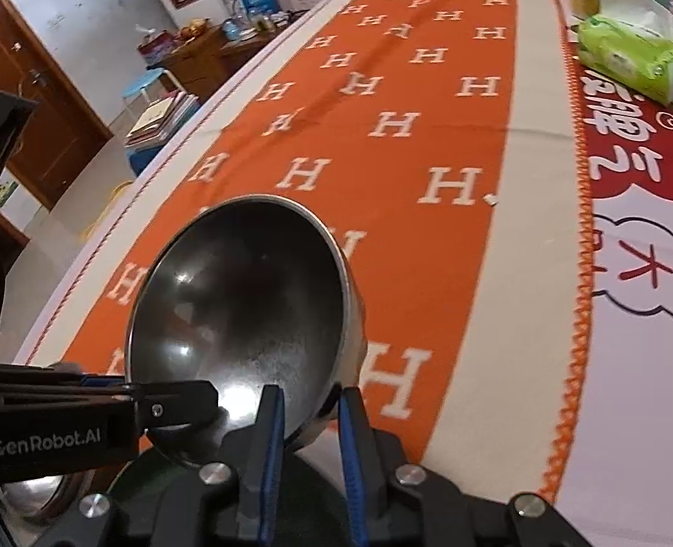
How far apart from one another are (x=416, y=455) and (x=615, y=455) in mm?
122

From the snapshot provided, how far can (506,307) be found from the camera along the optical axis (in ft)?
0.806

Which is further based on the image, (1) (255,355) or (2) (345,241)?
(2) (345,241)

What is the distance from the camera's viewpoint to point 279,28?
2.012 meters

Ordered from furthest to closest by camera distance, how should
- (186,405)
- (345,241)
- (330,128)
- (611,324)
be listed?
(330,128) > (345,241) > (611,324) > (186,405)

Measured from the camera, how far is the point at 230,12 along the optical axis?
85.89 inches

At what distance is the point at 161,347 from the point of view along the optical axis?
17.2 centimetres

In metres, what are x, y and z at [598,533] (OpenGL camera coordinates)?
(0.147, -0.137, -0.144)

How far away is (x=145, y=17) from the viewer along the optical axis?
9.859 feet

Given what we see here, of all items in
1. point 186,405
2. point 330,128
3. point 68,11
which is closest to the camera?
point 186,405

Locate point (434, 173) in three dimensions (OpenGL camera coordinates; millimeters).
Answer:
(88, 89, -339)

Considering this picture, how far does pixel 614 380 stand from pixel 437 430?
11.7cm

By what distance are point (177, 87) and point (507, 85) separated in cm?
246.9

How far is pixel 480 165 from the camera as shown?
0.328 metres

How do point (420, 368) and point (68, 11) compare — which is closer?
point (420, 368)

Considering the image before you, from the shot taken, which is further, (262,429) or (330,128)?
(330,128)

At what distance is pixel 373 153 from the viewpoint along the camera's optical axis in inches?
15.00

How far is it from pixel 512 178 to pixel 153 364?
302 mm

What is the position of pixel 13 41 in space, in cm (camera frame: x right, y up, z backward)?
(-267.0, 205.2, -206.8)

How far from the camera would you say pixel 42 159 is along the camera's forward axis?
2.617 metres

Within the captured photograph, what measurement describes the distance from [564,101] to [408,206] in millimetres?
232

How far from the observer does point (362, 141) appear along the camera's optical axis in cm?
39.8

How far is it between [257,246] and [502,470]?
0.177m
